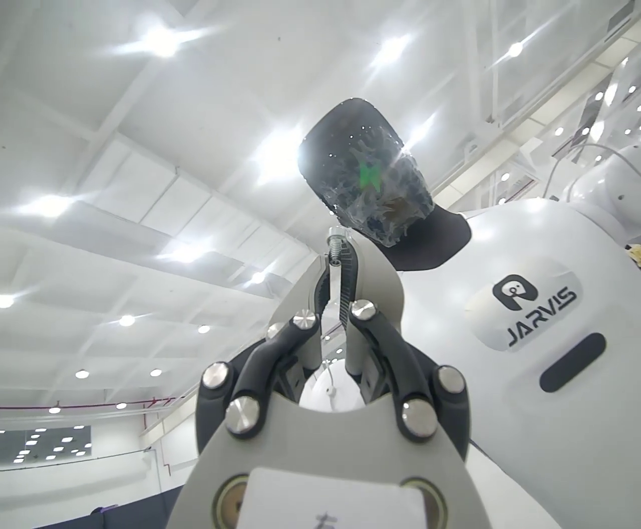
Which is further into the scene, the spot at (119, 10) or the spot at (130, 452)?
The spot at (130, 452)
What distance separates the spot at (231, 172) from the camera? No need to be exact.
~4.2 metres
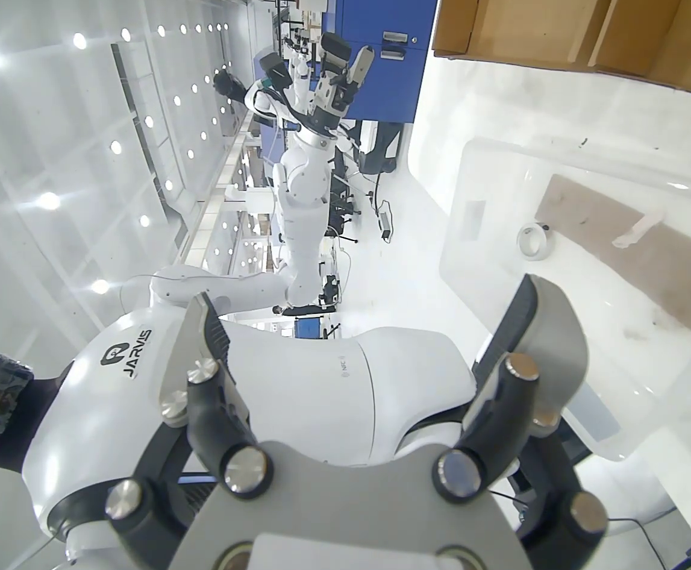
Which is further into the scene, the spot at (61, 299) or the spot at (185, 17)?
The spot at (185, 17)
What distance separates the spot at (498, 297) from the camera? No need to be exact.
~0.4 metres
